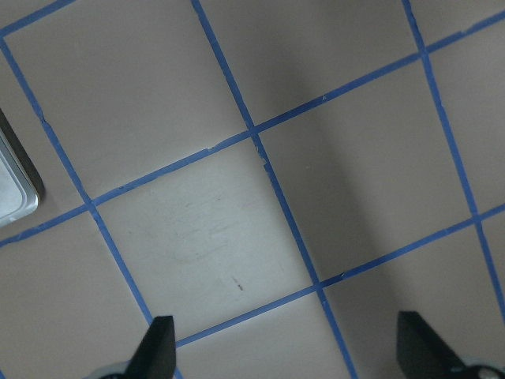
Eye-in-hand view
> side-to-side offset of the scale located at (15,187) from fingertips
(Unit: centimeters) Leave out the unit. Count right as positive.
-31.1
> How far ahead along the tool axis is the scale located at (15,187) from the TCP in centimeters? Leave out the unit.
29.5
> In camera terms, does the TCP go up or down to point at the scale located at (15,187)?
up
